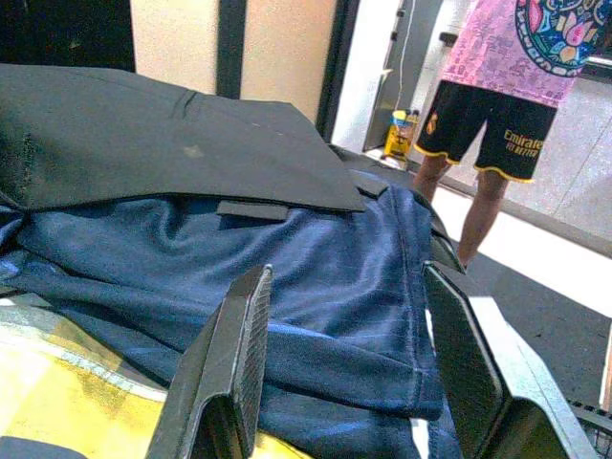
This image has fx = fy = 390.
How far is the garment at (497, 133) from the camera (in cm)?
99.3
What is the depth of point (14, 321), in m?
0.15
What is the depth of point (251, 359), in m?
0.08
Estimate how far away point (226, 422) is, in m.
0.07
